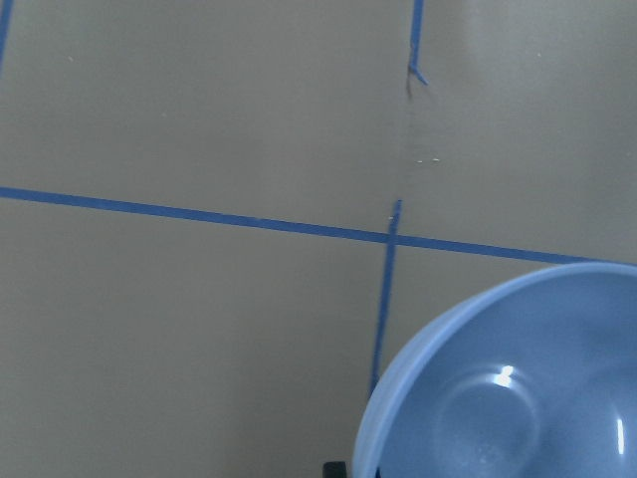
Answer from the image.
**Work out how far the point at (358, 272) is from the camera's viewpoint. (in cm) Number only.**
45.2

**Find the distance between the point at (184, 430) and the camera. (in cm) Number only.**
43.1

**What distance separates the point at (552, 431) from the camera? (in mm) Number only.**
196

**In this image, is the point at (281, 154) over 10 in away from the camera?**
Yes.

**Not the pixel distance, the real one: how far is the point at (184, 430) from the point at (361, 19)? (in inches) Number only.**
17.1

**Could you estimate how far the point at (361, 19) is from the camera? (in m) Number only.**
0.464

